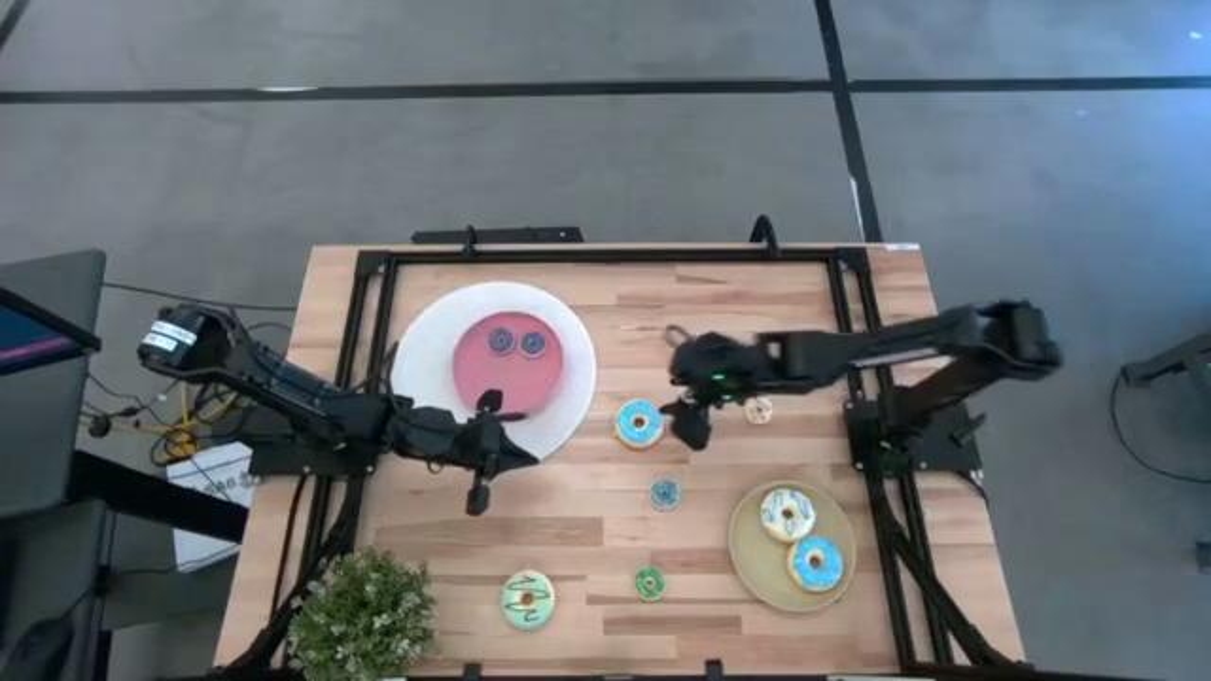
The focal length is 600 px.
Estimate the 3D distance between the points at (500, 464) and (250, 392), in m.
0.343
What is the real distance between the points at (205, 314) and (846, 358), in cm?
77.6
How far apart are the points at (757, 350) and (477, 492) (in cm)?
43.1
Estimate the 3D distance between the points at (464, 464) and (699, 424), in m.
0.344
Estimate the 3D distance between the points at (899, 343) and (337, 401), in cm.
70.4
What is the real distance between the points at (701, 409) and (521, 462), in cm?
28.1
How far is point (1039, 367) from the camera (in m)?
0.661
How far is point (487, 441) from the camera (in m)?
0.826
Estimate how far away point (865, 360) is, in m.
0.723
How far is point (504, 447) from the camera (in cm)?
90.8
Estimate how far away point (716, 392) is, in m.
0.860
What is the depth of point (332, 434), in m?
0.898
